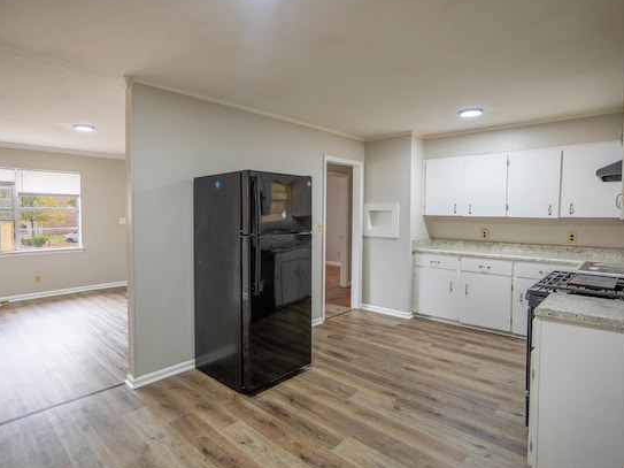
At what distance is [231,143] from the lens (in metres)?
3.38

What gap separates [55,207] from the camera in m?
5.69

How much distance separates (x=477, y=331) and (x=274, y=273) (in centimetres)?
277

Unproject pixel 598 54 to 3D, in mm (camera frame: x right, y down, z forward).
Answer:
(1837, -1157, 2418)

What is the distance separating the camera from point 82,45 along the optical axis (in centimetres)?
211

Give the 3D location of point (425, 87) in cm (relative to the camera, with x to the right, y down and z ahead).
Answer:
(92, -120, 299)

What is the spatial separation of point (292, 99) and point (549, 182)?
2959 millimetres

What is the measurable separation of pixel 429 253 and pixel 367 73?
2.67 metres

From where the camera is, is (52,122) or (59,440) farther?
(52,122)

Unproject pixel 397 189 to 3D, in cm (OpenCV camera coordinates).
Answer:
(110, -59, 477)

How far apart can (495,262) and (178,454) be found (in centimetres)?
365

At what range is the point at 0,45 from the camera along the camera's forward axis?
209cm

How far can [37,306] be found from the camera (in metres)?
5.07

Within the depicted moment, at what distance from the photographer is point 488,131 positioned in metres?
4.43

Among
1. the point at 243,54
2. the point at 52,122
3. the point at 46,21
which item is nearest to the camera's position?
the point at 46,21

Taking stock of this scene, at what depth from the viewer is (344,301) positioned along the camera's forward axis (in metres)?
5.64

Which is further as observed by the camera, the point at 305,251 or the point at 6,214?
the point at 6,214

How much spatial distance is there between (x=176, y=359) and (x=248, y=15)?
8.76ft

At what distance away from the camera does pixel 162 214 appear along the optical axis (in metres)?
2.90

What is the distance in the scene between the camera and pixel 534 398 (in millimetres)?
1880

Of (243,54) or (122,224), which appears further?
(122,224)

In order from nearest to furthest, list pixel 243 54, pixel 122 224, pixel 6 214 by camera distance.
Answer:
1. pixel 243 54
2. pixel 6 214
3. pixel 122 224

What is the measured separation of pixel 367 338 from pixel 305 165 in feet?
6.80
